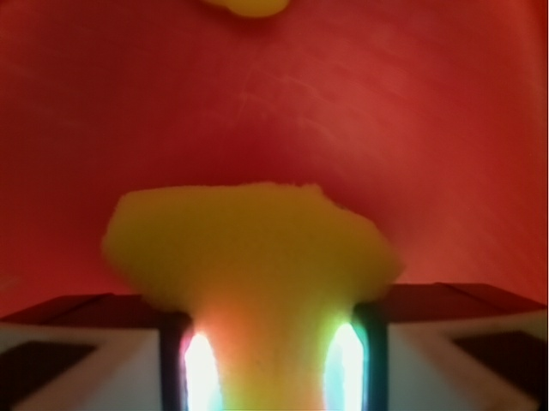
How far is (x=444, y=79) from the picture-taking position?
89mm

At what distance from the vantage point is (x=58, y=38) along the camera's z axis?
0.08 m

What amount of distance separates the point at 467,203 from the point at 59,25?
0.15m

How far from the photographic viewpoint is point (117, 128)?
0.288ft

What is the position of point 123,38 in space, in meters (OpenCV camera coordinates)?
(-0.042, -0.052, 0.082)

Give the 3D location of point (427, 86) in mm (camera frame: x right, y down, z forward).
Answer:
(55, -40, 89)

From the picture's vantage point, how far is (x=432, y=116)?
9.2 centimetres

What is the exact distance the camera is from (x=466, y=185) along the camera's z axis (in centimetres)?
9.8

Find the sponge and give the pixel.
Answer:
(258, 258)

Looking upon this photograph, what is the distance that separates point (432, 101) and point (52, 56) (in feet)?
0.41

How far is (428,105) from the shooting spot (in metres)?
0.09

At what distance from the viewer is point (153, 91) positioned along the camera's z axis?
0.09m

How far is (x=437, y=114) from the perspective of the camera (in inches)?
3.60

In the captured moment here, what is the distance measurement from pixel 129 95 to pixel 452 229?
12.1 cm
